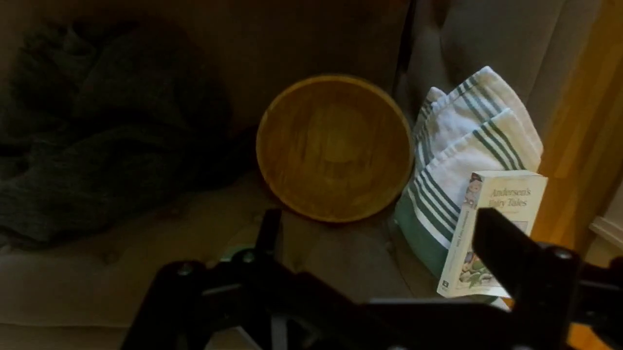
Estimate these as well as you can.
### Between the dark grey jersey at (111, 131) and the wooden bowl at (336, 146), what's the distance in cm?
40.7

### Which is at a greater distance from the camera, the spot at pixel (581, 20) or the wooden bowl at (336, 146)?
wooden bowl at (336, 146)

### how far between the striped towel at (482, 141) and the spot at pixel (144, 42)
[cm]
52.0

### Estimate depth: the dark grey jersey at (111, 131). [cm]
51.6

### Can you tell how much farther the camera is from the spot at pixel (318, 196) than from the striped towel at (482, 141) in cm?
23.1

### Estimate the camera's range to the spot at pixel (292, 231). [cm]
70.1

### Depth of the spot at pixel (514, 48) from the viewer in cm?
46.2

